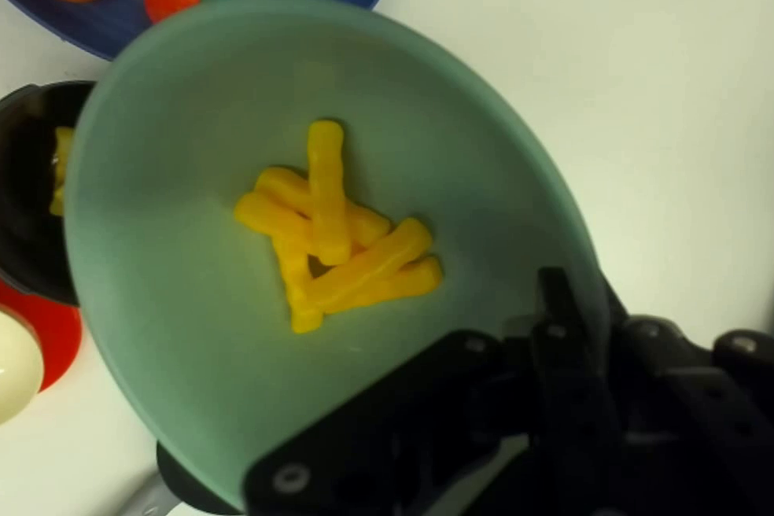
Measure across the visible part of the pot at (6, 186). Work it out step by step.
Actual size ≈ 9.4 cm
Edge pixels: (15, 287), (31, 85)
Size in the image = √((31 - 15)² + (287 - 85)²) = 203 px
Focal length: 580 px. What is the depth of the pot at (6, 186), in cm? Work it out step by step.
Distance = focal length × actual size / size in the image = 580 × 9.4 / 203 = 26.9 cm
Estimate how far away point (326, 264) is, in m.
0.22
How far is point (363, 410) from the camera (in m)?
0.10
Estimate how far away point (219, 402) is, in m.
0.21
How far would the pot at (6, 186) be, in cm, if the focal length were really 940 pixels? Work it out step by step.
Distance = focal length × actual size / size in the image = 940 × 9.4 / 203 = 43.5 cm
